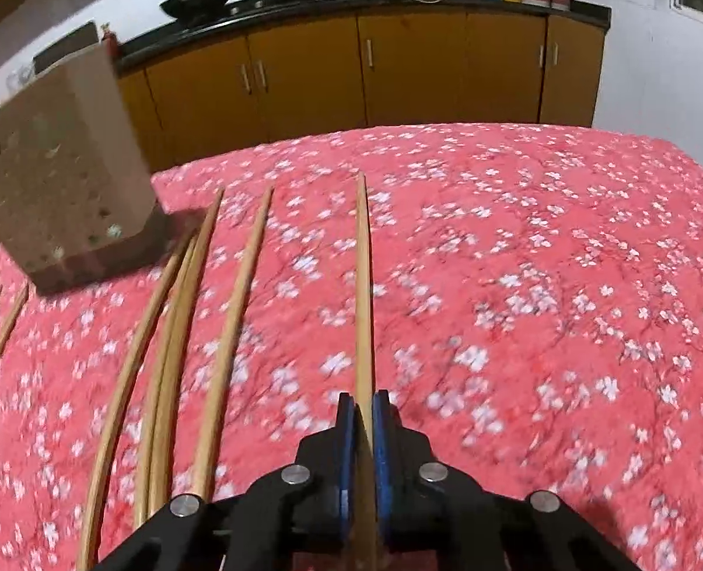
The z-distance from the camera to the spot at pixel (290, 135) is 49.6 inches.
The photo places the spot at pixel (72, 223) at a depth of 6.9 inches.
Of the spot at pixel (279, 111) and the spot at pixel (560, 379), the one with the larger depth is the spot at pixel (279, 111).
Out of the spot at pixel (281, 415) and the spot at pixel (441, 206), closest to the camera is the spot at pixel (281, 415).
Taking depth into account, the spot at pixel (72, 223) and the spot at pixel (655, 434) are 12.8 inches apart.
The straight-line distance between the spot at pixel (560, 379) and the spot at pixel (281, 415) is 4.4 inches.
